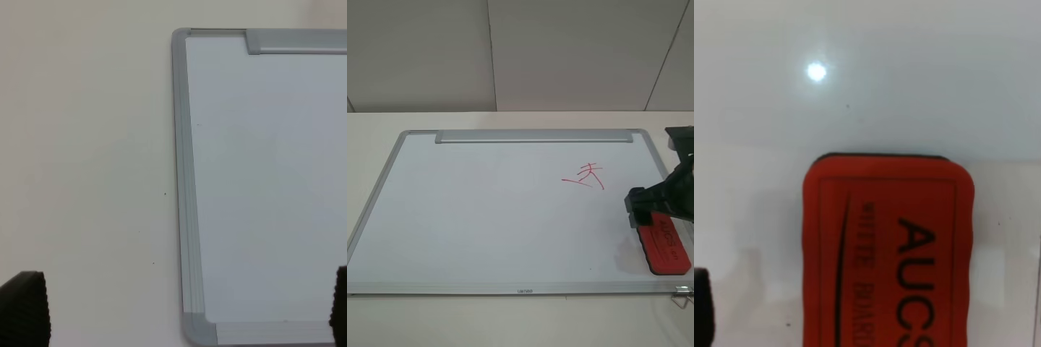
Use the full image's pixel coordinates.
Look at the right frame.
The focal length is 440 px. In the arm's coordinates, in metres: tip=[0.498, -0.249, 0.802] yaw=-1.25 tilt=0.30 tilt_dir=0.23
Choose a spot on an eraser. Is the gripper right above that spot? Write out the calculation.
Eraser: pixel (887, 249)
Where the gripper would land: (866, 247)
Gap right in the picture ≈ 0.007 m
Gap up in the picture ≈ 0.000 m
Picture right, in the arm's axes = (cos(yaw), sin(yaw)) = (cos(-1.25), sin(-1.25)) = (0.315, -0.949)
Picture up, in the arm's axes = (-sin(yaw), cos(yaw)) = (0.949, 0.315)
Move = gap right × picture right + gap up × picture up = 0.007 × (0.315, -0.949) + 0.000 × (0.949, 0.315) = (0.002, -0.007) m
New position = tip + move = (0.498, -0.249) + (0.002, -0.007) = (0.500, -0.256) m
Distance to move = √(0.002² + (-0.007)²) = 0.007 m
Lined up (within 0.02 m)? 0.007 < 0.02, so yes
